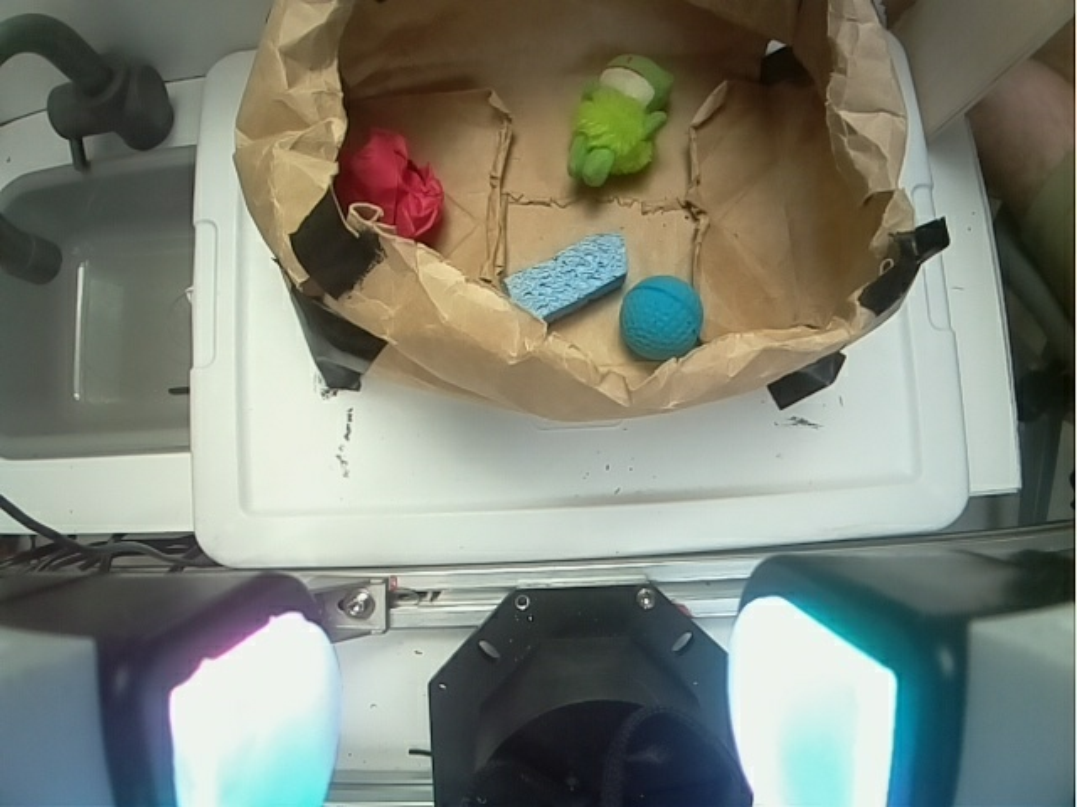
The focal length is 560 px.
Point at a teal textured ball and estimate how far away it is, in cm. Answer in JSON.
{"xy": [660, 316], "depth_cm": 25.9}
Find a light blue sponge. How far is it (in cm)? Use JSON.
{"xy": [566, 274], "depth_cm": 27.7}
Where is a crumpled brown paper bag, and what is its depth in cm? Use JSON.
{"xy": [438, 320], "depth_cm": 17.6}
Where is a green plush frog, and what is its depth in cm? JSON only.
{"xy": [618, 120], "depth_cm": 27.3}
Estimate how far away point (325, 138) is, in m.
0.200
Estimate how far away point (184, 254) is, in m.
0.334
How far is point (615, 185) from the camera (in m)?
0.301
